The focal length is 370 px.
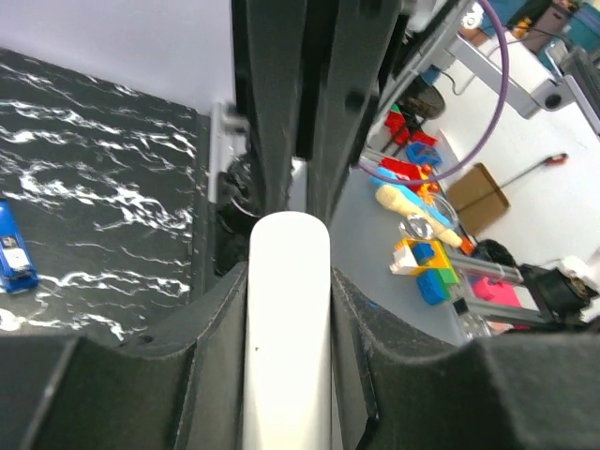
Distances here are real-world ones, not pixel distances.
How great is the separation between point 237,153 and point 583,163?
2.112 meters

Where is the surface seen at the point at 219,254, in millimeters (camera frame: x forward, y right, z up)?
(530, -106, -38)

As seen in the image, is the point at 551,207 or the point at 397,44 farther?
the point at 551,207

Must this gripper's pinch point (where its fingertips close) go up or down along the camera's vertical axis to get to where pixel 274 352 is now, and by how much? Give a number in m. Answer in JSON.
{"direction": "down", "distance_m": 0.020}

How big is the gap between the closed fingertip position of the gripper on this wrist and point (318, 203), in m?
0.030

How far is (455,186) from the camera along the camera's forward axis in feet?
8.481

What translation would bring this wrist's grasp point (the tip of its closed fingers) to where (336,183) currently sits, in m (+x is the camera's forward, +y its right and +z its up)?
(0.002, 0.019, 0.036)

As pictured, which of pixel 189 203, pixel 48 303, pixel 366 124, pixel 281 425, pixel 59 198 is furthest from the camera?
pixel 189 203

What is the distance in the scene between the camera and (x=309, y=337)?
0.114 metres

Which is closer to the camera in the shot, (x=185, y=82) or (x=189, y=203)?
(x=189, y=203)

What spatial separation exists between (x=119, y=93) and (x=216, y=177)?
22.5 centimetres

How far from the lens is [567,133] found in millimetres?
2042

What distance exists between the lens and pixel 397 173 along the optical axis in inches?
34.84

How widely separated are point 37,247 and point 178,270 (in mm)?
162

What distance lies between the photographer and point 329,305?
0.121m

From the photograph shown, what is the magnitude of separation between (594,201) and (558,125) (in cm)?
49.2

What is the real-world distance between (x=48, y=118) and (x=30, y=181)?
0.400ft

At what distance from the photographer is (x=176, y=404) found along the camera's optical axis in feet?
0.198

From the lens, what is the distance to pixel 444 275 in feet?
2.360

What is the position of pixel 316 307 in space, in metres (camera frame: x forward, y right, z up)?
(0.117, 0.007, -0.025)

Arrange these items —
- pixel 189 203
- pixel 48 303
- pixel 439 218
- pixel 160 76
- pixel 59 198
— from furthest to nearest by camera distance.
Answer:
pixel 439 218 > pixel 160 76 > pixel 189 203 > pixel 59 198 > pixel 48 303

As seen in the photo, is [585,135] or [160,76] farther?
[585,135]

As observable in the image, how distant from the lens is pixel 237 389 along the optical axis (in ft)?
0.387

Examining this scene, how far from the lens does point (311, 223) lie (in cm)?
12.0

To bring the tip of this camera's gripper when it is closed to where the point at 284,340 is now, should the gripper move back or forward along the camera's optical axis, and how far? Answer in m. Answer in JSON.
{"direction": "back", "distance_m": 0.036}

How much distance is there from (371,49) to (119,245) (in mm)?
431

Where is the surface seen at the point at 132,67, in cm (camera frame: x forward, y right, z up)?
(63.5, -28.0, 28.1)
